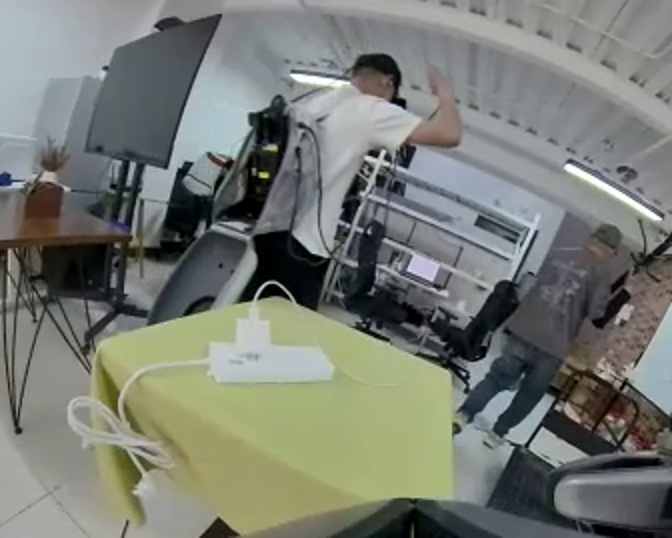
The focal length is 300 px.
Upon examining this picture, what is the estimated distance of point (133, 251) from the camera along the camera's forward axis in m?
2.968

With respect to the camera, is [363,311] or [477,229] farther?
[477,229]

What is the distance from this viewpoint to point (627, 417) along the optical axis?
184.6cm

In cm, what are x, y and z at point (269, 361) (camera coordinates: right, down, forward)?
(-11.9, 15.3, 51.0)

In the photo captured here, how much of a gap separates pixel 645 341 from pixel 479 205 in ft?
8.082

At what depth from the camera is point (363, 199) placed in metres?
3.624

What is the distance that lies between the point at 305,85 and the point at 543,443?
17.915 ft

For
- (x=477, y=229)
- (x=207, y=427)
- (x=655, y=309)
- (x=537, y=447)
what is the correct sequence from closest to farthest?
(x=207, y=427), (x=537, y=447), (x=655, y=309), (x=477, y=229)

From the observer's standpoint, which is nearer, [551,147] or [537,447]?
[537,447]

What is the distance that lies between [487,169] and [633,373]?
3.006 m

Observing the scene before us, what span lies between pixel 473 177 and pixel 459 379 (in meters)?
3.889

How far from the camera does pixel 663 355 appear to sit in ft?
4.691

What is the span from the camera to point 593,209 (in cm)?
300.6

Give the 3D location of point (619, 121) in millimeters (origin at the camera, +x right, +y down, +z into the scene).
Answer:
(2290, -1496, 1926)

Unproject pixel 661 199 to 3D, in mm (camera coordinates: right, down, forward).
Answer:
(3524, -1107, 2314)

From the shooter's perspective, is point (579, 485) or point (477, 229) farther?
point (477, 229)

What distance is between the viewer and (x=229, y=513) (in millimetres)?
401

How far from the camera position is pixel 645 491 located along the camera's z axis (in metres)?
0.071

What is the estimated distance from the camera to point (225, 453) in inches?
14.34

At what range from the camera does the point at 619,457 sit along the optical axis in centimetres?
12.3

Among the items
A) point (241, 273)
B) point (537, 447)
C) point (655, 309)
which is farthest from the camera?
point (655, 309)

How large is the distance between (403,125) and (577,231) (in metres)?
5.560

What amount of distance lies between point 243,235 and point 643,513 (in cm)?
105.3
